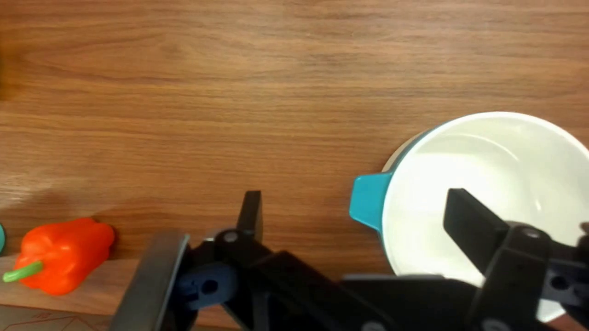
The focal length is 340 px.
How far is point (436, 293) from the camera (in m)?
0.091
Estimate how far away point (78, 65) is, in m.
0.286
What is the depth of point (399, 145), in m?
0.266
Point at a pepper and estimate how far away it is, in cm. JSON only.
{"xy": [69, 253], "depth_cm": 23.6}
